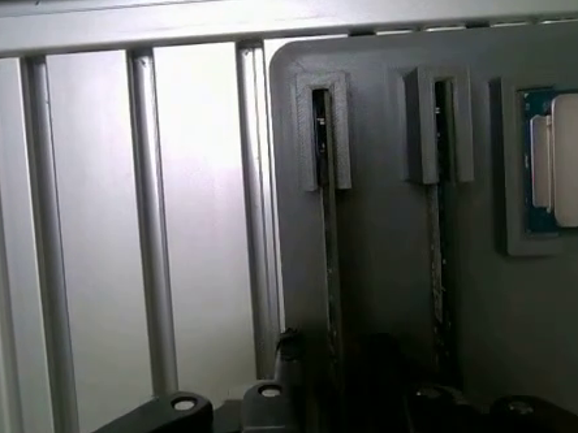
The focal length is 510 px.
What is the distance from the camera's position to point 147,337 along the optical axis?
0.19m

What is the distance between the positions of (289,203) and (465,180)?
5.6 centimetres

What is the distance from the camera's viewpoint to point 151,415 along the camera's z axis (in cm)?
9.6

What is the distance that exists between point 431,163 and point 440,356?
6.7 centimetres

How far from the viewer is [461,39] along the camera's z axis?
0.545ft

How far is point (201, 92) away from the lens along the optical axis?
0.597ft

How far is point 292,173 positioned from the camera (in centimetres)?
17.0

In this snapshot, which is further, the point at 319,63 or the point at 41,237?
the point at 41,237

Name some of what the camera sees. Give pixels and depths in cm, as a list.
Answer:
- grey holder (382, 306): 17.5 cm

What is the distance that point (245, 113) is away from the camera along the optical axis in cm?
18.4

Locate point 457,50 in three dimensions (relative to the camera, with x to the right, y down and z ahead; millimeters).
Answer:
(55, -55, 166)

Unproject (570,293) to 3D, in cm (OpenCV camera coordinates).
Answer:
(9.5, 2.6, 17.4)

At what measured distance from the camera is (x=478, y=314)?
0.17 m

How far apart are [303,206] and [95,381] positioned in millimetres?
104

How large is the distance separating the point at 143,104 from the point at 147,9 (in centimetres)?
3.3

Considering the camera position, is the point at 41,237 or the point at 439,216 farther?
the point at 41,237

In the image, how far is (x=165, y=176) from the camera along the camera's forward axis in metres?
0.18
